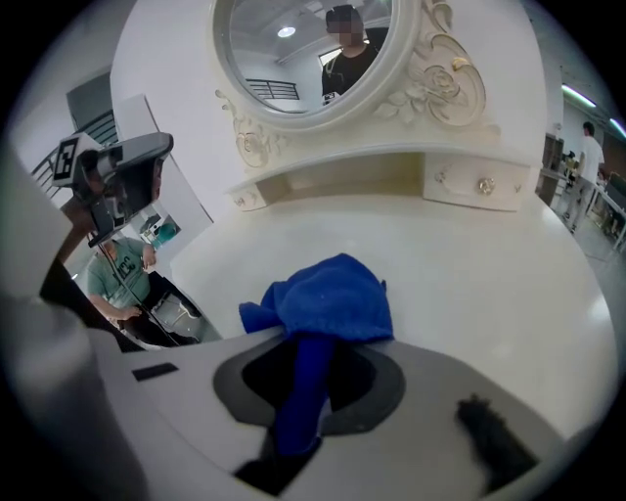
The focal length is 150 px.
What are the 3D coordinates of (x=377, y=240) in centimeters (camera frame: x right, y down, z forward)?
(7.9, -1.5, 17.7)

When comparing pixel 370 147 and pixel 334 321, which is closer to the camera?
pixel 334 321

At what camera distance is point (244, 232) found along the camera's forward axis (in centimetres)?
33.8

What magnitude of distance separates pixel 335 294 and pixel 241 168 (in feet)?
2.229

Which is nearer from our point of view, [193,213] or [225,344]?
[225,344]

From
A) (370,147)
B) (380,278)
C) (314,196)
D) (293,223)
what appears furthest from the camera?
(314,196)

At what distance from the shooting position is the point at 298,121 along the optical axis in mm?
282

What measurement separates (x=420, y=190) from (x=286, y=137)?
1.161 feet

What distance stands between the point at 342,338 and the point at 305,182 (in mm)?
429

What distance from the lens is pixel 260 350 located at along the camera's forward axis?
0.207ft

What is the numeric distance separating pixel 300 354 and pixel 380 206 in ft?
0.771

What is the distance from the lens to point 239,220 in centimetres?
42.3

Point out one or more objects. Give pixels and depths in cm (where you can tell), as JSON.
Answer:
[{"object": "tabletop", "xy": [469, 264]}, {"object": "cloth", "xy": [329, 303], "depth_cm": 9.1}]

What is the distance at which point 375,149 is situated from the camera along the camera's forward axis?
17.8 centimetres

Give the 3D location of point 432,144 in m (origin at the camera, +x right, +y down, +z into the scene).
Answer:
(0.149, -0.137, 0.131)

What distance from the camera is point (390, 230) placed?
0.593 feet

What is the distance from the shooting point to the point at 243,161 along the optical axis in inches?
18.05

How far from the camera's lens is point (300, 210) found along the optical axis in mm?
314
